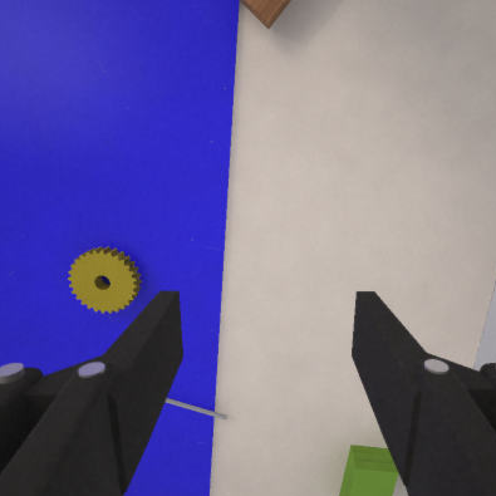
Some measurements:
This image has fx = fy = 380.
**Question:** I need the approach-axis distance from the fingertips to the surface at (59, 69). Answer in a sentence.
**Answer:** The remaining forward travel before the fingers are even with the surface at (59, 69) is 17.6 cm.

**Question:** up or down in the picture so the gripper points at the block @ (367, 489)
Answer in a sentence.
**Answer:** In this camera frame, the fingers aim at the block @ (367, 489) once they move down.

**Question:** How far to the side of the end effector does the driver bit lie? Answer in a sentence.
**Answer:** Measured left/right from the fingertips, the driver bit sits 6.6 cm to the left.

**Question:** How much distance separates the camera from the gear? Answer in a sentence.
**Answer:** The distance between the lens and the gear is 28.9 cm.

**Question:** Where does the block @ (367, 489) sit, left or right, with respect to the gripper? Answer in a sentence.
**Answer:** To center on the block @ (367, 489), the arm must translate right.

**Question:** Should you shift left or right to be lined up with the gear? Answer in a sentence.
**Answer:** With the gripper as reference, the gear sits to the left.

